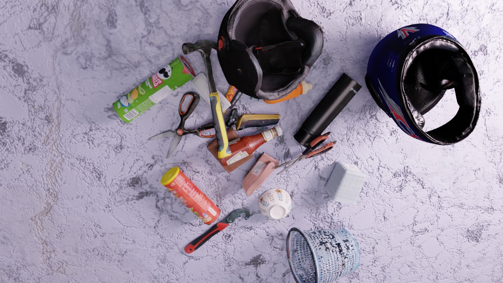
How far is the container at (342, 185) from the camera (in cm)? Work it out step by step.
Opposite edges: (352, 164), (337, 201)
Real size across the view: about 13.3 cm
Apparent size = sqrt((352 - 337)^2 + (201 - 164)^2) = 40 px
Focal length: about 360 px
Depth = focal length * real size / apparent size = 360 * 13.3 / 40 = 119.7 cm
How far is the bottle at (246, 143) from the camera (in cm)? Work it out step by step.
Opposite edges: (219, 158), (281, 129)
Real size across the view: about 20.5 cm
Apparent size = sqrt((281 - 219)^2 + (158 - 129)^2) = 68 px
Depth = focal length * real size / apparent size = 360 * 20.5 / 68 = 108.5 cm
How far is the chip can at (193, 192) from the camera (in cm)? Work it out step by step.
Opposite edges: (166, 172), (215, 220)
Real size across the view: about 21.9 cm
Apparent size = sqrt((215 - 166)^2 + (220 - 172)^2) = 69 px
Depth = focal length * real size / apparent size = 360 * 21.9 / 69 = 114.3 cm
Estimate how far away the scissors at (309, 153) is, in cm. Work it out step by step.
Opposite edges: (276, 168), (331, 141)
Real size across the view: about 18.8 cm
Apparent size = sqrt((331 - 276)^2 + (168 - 141)^2) = 61 px
Depth = focal length * real size / apparent size = 360 * 18.8 / 61 = 111.0 cm
